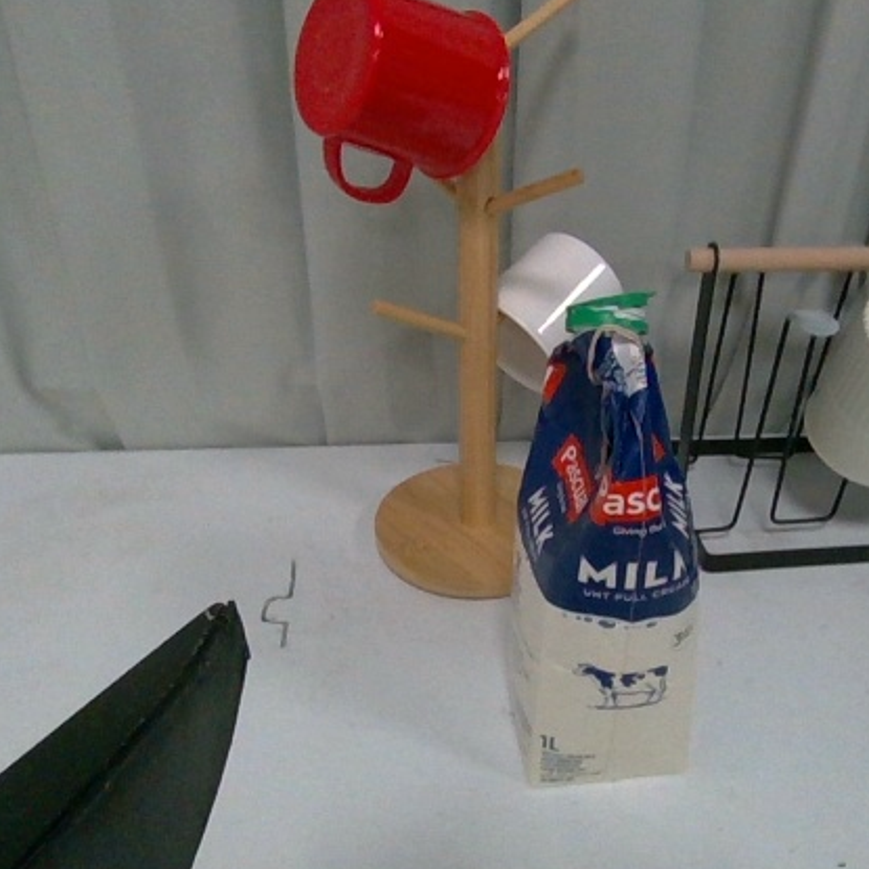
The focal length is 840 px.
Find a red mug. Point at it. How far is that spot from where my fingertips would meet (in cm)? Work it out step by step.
Where the fingertips would meet: pixel (570, 612), depth ≈ 10.2 cm
Red mug: pixel (400, 76), depth ≈ 33.0 cm
Forward = object depth - fingertip depth = 33.0 - 10.2 = 22.8 cm
Right of the fingertips ≈ -4.7 cm
Down from the fingertips ≈ -16.4 cm
Straight-line distance = sqrt(forward^2 + right^2 + down^2) = sqrt(22.8^2 + (-4.7)^2 + (-16.4)^2) = 28.5 cm
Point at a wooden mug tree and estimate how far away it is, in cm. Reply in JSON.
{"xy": [447, 518], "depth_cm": 52.1}
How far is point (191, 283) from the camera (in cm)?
51.4
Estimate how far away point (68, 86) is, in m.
0.43
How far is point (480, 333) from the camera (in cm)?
44.4
